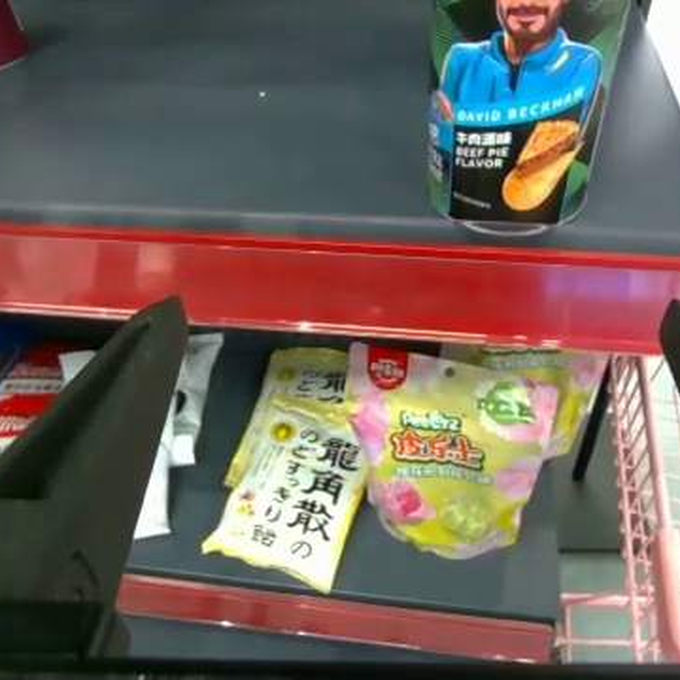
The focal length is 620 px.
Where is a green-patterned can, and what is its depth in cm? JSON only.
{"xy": [524, 50], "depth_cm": 19.0}
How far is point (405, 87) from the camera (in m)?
0.339
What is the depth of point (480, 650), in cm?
55.6
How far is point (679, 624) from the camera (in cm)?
33.6
